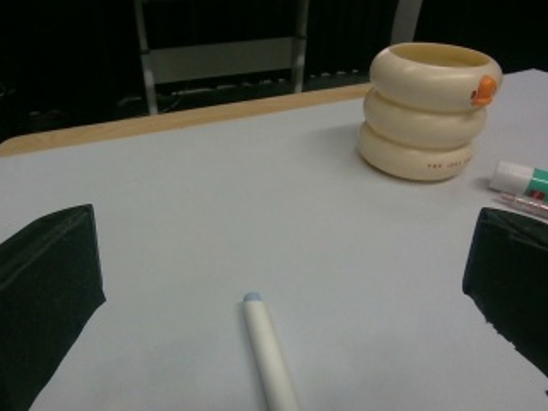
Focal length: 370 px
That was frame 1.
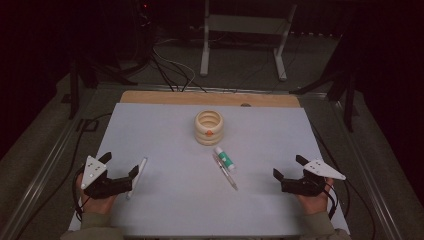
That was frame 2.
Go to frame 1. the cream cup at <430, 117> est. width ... 0.097 m
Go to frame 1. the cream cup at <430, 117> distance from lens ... 0.294 m
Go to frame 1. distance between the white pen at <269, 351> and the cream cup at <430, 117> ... 0.223 m
